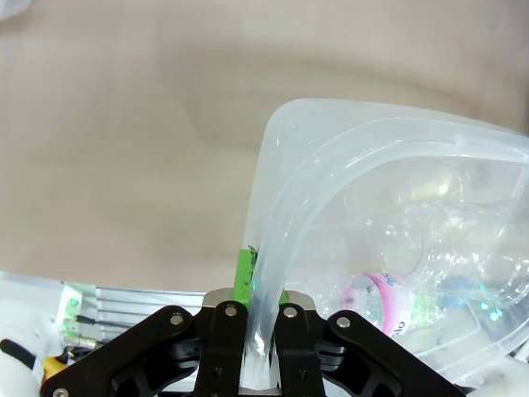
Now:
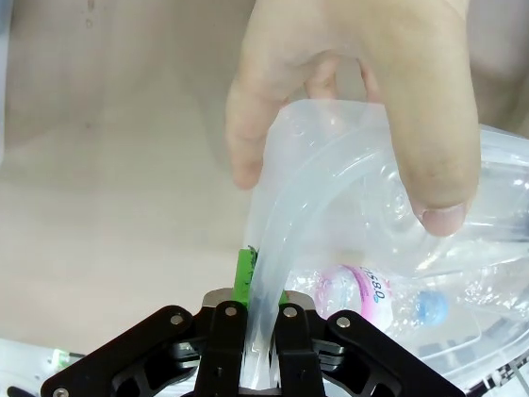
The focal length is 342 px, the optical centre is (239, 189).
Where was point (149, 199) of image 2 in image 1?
[171, 38]
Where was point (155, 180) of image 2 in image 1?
[177, 16]
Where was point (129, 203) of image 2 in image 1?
[150, 43]
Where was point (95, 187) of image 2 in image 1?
[118, 28]
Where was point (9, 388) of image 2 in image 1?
[3, 341]
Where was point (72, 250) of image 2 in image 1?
[85, 111]
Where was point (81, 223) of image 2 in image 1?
[99, 72]
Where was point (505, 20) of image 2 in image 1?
out of view
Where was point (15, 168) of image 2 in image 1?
[40, 17]
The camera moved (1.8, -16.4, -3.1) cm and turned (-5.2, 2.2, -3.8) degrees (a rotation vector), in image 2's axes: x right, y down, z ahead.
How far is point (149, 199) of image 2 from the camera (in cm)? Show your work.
Match in image 1: (171, 38)
Lens distortion: too large to triangulate
Estimated depth ~ 28.3 cm
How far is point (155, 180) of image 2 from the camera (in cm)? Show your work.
Match in image 1: (177, 16)
Lens distortion: too large to triangulate
Estimated depth ~ 27.4 cm
